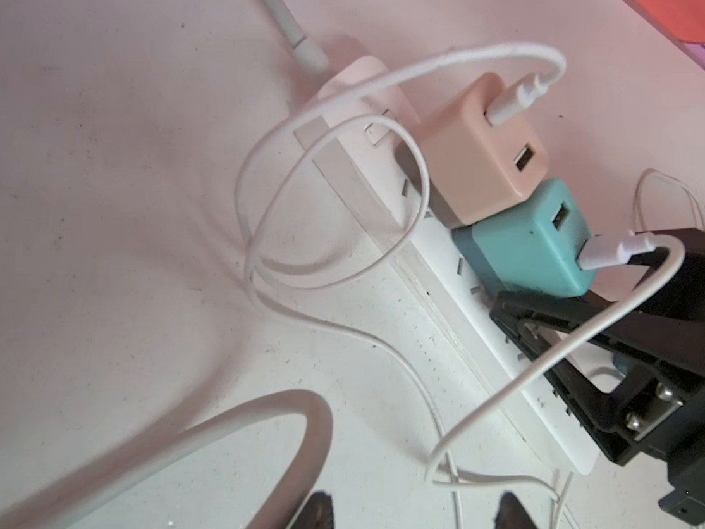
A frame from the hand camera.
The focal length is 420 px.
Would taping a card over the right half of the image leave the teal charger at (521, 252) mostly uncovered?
no

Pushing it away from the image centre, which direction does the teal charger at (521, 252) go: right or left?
right

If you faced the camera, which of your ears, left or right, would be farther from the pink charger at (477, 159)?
right

